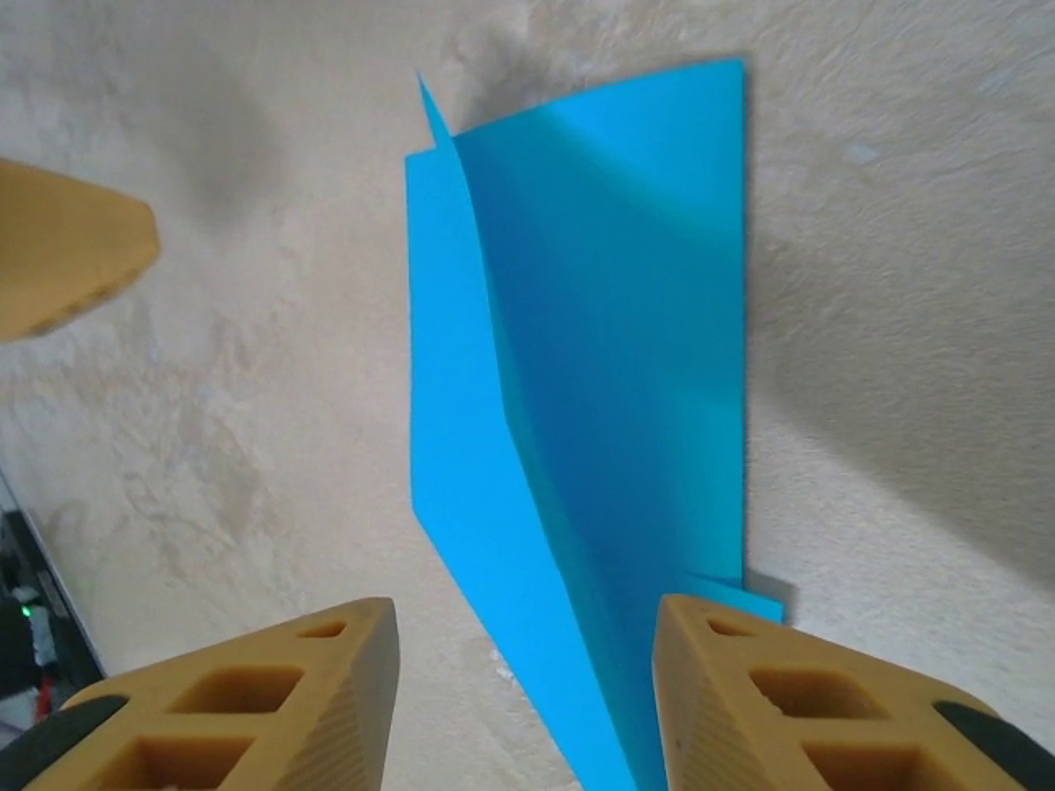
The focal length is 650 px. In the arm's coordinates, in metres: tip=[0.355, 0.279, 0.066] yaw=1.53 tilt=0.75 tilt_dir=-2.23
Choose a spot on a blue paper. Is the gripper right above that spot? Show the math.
Blue paper: at (577, 223)
Where the gripper would land: (682, 541)
Error right in the image ≈ -0.025 m
Error up in the image ≈ 0.068 m
Image right, in the arm's axes = (cos(yaw), sin(yaw)) = (cos(1.53), sin(1.53)) = (0.041, 0.999)
Image up, in the arm's axes = (-sin(yaw), cos(yaw)) = (-0.999, 0.041)
Move = error right × image right + error up × image up = -0.025 × (0.041, 0.999) + 0.068 × (-0.999, 0.041) = (-0.069, -0.022) m
New position = tip + move = (0.355, 0.279) + (-0.069, -0.022) = (0.286, 0.257) m
Length of the move = √((-0.069)² + (-0.022)²) = 0.072 m
Lined up (within 0.02 m)? 0.072 ≥ 0.02, so no
